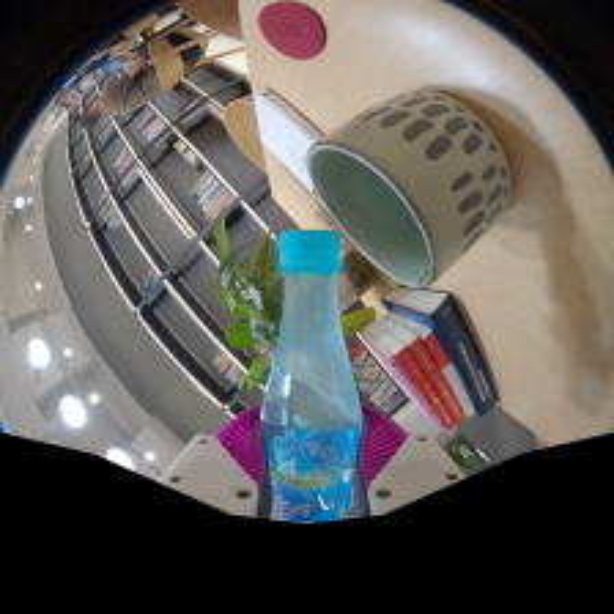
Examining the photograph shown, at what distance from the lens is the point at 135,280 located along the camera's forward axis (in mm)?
1802

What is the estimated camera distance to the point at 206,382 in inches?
72.97

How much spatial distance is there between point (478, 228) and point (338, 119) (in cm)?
18.8

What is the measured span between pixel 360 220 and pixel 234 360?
1.724 m

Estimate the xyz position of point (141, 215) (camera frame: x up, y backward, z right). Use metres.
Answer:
(0.849, -1.701, -1.556)

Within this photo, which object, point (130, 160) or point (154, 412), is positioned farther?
point (154, 412)

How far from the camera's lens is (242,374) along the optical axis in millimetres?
1871

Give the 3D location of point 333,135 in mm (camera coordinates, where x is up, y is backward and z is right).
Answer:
(75, -86, 11)

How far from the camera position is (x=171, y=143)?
1.529 meters

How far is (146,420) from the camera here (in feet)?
6.822

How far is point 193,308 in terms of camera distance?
1674mm

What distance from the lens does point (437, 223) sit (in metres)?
0.075

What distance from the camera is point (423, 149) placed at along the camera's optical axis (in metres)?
0.068

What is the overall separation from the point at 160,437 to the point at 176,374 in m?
0.810

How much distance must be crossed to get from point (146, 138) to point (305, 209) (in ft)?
7.862

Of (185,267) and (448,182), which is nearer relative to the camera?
(448,182)

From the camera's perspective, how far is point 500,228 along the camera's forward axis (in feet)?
0.409

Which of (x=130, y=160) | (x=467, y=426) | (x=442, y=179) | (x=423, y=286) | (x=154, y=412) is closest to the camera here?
(x=442, y=179)

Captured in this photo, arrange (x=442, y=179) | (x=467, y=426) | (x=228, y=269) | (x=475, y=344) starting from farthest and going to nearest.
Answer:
(x=467, y=426)
(x=228, y=269)
(x=475, y=344)
(x=442, y=179)

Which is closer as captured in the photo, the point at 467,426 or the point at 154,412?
the point at 467,426

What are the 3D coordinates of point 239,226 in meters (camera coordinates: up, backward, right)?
(0.665, -1.860, -0.567)

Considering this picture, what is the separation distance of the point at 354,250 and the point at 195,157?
1736mm

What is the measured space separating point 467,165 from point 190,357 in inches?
86.36
